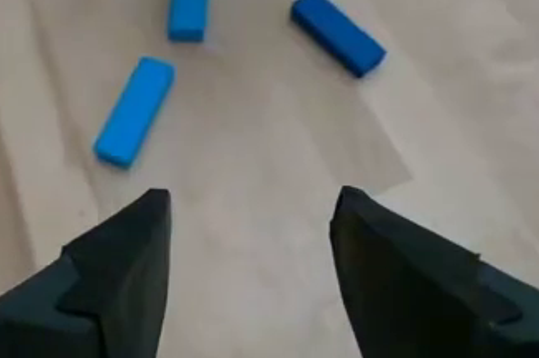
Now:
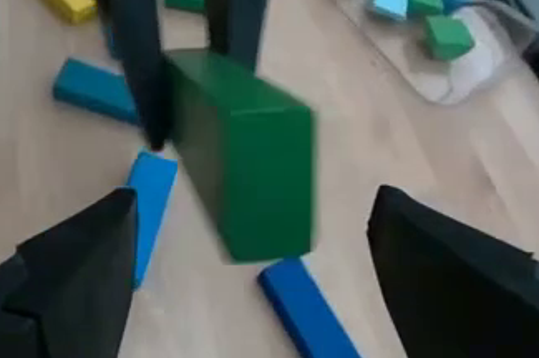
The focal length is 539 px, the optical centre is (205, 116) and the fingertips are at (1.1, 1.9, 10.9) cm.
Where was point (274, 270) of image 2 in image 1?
[301, 6]
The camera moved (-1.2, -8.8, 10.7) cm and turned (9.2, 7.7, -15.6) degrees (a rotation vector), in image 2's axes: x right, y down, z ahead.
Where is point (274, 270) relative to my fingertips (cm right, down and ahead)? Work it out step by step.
Match in image 1: (301, 6)
Lens distortion: small
Corrected for the turn = (301, 6) rotated by (-9.2, -7.7, 15.6) degrees = (241, 113)
Shift in y = 113 − 270 = -157 px
Pixels from centre = 113 − 116 = -3 px
Depth = (focal length × move down − pixels from centre × move ahead) ÷ shift = (539 × (-8.8) − (-3) × 10.7) ÷ (-157) = (-4743.2 − (-32.1)) ÷ (-157) = -4711.1 ÷ (-157) = 30.0 cm
Right of the camera = (x − centre x) × depth ÷ focal length = (274 − 205) × 30.0 ÷ 539 = 3.8 cm
Down from the camera = (y − centre y) × depth ÷ focal length = (270 − 116) × 30.0 ÷ 539 = 8.6 cm
From the fingertips = (right, down, depth) − fingertips = (3.8, 8.6, 30.0) − (1.1, 1.9, 10.9) = (2.7, 6.7, 19.1) cm
Between the fingers? no
